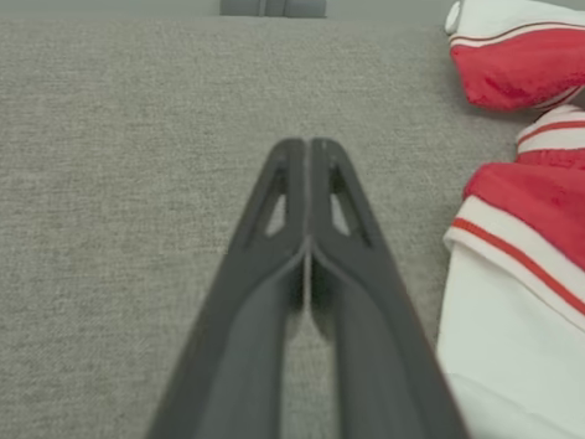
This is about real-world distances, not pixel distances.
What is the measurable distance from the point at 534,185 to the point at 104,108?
0.518ft

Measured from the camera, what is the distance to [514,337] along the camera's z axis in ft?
0.58

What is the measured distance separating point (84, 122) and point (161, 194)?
49 mm

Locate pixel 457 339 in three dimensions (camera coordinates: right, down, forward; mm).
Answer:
(46, 32, 175)

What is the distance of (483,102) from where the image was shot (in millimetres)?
258

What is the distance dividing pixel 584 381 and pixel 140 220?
5.35 inches

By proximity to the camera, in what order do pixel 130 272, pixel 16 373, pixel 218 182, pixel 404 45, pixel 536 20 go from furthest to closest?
pixel 404 45
pixel 536 20
pixel 218 182
pixel 130 272
pixel 16 373

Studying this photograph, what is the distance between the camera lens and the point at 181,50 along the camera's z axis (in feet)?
0.91

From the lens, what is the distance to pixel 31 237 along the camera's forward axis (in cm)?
18.4

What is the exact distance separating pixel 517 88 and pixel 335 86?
7.8 cm

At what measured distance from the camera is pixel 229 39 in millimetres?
296

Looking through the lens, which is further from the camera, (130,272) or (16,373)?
(130,272)

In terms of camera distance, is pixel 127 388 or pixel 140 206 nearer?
pixel 127 388

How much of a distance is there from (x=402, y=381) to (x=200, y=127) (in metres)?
0.18

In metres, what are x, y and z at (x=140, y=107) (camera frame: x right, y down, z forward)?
(-0.060, -0.044, 0.236)

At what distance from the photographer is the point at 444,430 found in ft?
0.22

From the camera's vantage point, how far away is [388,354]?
0.07 meters

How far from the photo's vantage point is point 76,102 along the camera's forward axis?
0.760 ft

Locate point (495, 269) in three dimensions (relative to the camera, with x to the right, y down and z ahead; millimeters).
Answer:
(61, 15, 188)

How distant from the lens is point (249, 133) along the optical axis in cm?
23.3

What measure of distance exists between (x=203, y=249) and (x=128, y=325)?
0.03m

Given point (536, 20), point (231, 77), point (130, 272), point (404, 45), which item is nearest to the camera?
point (130, 272)

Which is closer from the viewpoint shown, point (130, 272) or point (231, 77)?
point (130, 272)
